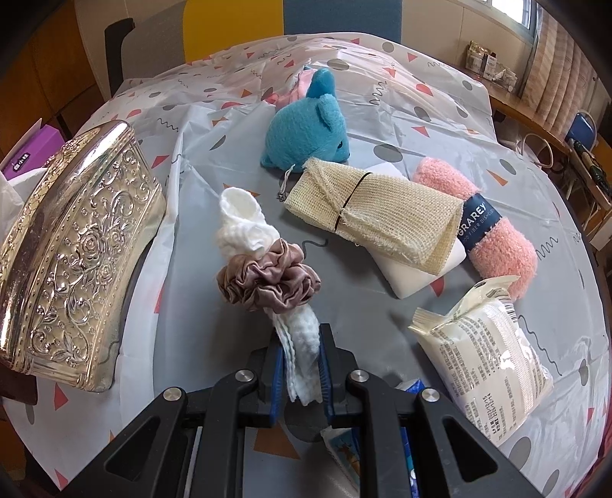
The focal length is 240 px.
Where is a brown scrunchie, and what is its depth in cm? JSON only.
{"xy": [277, 282], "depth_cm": 9.9}
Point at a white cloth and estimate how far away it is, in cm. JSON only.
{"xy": [245, 232], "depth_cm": 9.8}
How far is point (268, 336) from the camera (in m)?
0.131
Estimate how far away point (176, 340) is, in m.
0.129
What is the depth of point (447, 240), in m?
0.106
